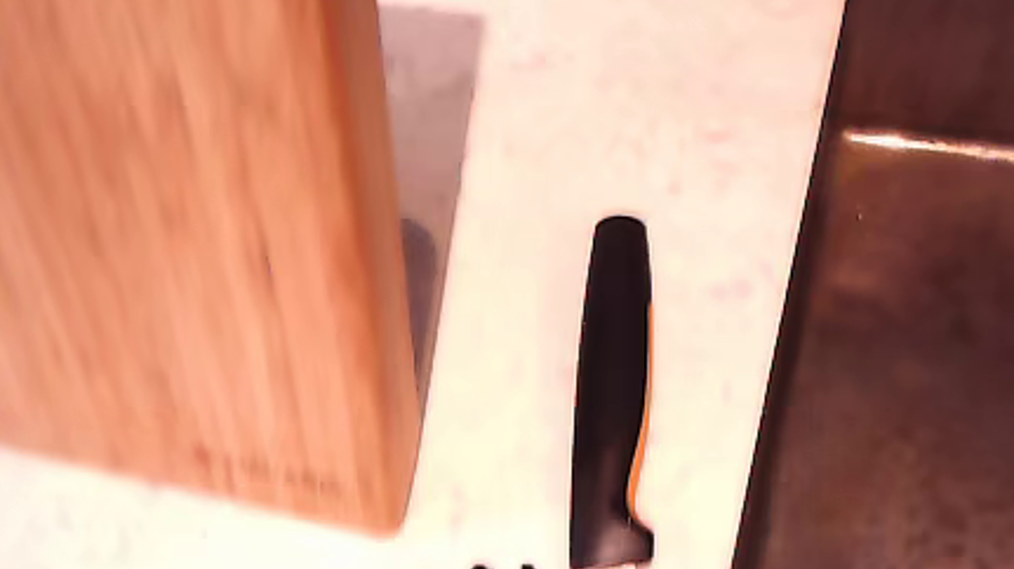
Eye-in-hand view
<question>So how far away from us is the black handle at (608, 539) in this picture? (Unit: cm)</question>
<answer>Estimated at 31.4 cm.</answer>
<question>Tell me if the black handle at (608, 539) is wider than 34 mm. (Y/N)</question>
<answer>N</answer>
